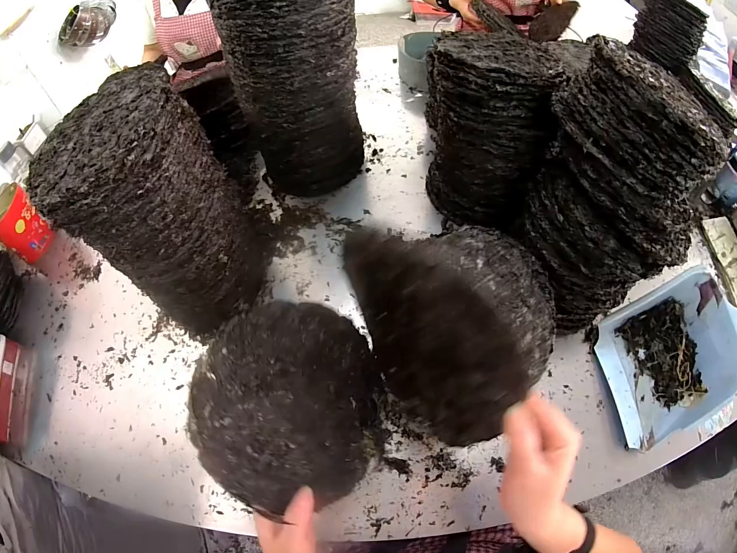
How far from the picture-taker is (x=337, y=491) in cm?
27.4

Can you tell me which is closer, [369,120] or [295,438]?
[295,438]

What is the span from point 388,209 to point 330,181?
118 millimetres

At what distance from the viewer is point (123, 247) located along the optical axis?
0.322 m

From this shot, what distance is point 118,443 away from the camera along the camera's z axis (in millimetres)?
447

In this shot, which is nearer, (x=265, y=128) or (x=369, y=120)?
(x=265, y=128)

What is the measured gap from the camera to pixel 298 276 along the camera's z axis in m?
0.579

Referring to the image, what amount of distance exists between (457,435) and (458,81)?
1.363ft

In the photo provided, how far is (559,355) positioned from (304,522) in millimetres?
443

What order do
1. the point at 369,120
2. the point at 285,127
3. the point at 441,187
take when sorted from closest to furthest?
1. the point at 285,127
2. the point at 441,187
3. the point at 369,120

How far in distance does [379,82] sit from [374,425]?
80.8cm

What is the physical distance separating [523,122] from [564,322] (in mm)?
302

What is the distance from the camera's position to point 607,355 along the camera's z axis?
46.9 cm

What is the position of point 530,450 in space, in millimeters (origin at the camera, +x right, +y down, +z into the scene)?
(116, 121, 209)

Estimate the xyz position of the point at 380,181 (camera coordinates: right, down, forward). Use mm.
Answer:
(25, -181, 664)

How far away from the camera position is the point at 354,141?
2.016 feet

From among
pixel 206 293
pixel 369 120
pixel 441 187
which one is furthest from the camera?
pixel 369 120

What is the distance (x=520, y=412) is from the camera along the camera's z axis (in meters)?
0.216

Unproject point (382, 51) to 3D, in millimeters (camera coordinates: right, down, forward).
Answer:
(55, -667, 902)

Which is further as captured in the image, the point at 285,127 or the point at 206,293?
the point at 285,127

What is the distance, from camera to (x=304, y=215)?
63.3 centimetres

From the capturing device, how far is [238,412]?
10.00 inches

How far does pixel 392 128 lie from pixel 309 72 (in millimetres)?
350
